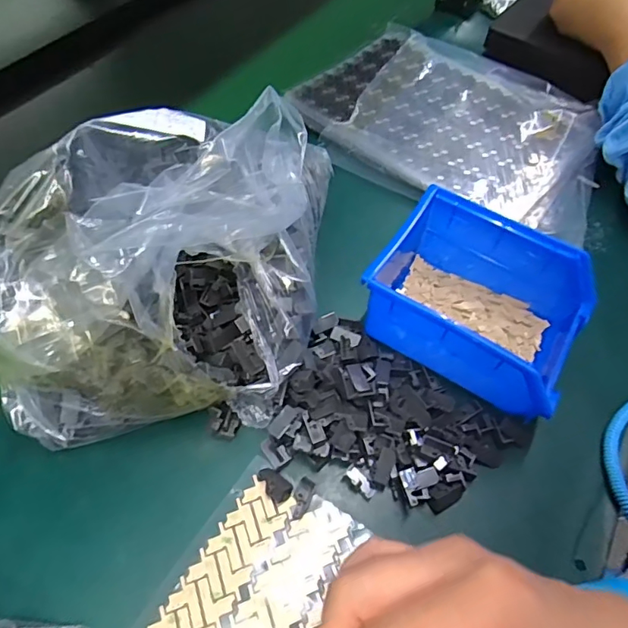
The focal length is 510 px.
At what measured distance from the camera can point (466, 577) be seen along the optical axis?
156mm

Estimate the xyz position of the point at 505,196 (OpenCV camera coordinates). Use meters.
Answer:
(0.169, -0.104, 0.448)

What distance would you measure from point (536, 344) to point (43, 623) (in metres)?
0.35

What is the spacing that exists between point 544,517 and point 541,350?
116 millimetres

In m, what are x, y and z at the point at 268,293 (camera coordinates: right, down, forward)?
(-0.028, -0.012, 0.308)

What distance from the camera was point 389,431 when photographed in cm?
32.0

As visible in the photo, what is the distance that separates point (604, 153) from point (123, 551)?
49.8cm

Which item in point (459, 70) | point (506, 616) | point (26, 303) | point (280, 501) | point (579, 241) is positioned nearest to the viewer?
point (506, 616)

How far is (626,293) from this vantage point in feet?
1.38

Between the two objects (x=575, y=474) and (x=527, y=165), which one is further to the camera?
(x=527, y=165)

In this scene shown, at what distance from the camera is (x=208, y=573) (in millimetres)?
280

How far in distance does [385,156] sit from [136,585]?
38.4 centimetres

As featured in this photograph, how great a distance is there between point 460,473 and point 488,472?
0.02 m

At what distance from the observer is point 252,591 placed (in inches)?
10.91

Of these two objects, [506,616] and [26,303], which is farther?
[26,303]

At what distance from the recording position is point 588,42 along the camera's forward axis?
50.0 centimetres

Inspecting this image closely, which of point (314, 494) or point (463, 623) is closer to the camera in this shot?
point (463, 623)

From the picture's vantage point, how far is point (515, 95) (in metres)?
0.52

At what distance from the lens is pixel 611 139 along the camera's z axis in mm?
455

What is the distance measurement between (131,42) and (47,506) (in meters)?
0.55

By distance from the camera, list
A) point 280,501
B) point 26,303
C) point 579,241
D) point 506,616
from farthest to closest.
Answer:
point 579,241 → point 280,501 → point 26,303 → point 506,616

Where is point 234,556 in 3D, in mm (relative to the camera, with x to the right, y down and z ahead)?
(-45, 137, 286)

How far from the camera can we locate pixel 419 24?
2.100ft
